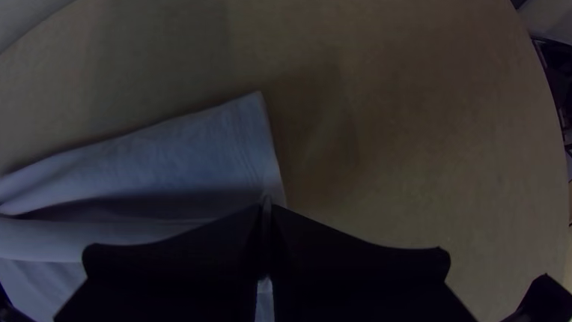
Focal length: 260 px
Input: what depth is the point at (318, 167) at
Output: 143mm
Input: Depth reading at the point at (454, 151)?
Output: 146mm
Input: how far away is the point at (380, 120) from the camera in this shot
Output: 147mm
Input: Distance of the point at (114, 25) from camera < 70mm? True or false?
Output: false
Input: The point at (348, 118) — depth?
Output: 146mm
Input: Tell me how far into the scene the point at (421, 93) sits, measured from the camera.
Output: 150mm
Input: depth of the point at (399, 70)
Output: 151mm
